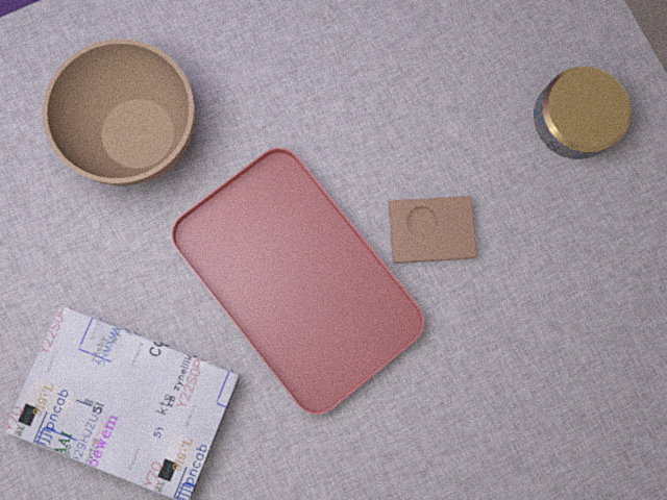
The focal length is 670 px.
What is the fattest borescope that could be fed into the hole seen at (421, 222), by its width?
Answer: 3.0 centimeters
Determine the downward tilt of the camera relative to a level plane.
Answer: 82 degrees
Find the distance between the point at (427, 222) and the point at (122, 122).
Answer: 31.0 centimeters
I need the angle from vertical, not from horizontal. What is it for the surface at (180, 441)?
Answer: 90 degrees
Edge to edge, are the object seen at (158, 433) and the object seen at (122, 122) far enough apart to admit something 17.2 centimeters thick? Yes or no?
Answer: no
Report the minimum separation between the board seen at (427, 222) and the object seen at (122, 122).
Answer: 19.2 centimeters
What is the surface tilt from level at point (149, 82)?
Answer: 60 degrees
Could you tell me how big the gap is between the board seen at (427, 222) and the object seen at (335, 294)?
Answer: 0.9 centimeters
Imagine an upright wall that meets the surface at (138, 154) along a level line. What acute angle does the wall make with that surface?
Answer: 90 degrees
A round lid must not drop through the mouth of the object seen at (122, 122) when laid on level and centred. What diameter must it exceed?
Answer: 12.2 centimeters
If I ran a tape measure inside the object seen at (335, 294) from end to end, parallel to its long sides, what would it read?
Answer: 22.4 centimeters
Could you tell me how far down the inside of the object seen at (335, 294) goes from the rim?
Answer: 1.4 centimeters
